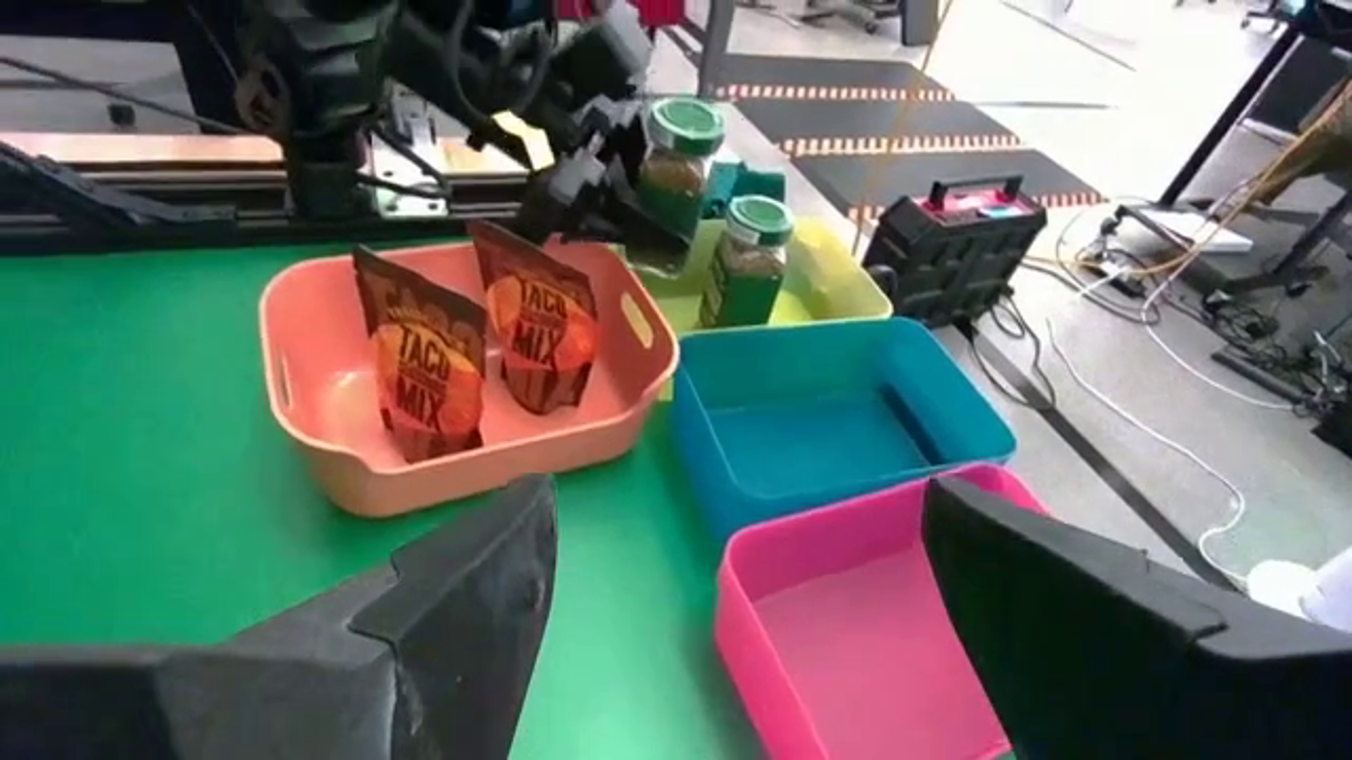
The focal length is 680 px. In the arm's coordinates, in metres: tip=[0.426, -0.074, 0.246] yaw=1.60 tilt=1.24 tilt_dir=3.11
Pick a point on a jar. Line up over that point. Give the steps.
Jar: at (681, 146)
Where the gripper would land: below the picture
Offset right in the picture ≈ -0.002 m
Offset up in the picture ≈ 0.334 m
Picture right, in the arm's axes = (cos(yaw), sin(yaw)) = (cos(1.60), sin(1.60)) = (-0.029, 1.000)
Picture up, in the arm's axes = (-sin(yaw), cos(yaw)) = (-1.000, -0.029)
Move = offset right · picture right + offset up · picture up = -0.002 · (-0.029, 1.000) + 0.334 · (-1.000, -0.029) = (-0.334, -0.012) m
Goal = tip + move = (0.426, -0.074) + (-0.334, -0.012) = (0.092, -0.086) m
Distance to move = √((-0.334)² + (-0.012)²) = 0.334 m
Lined up already (within 0.02 m)? 0.334 ≥ 0.02, so no
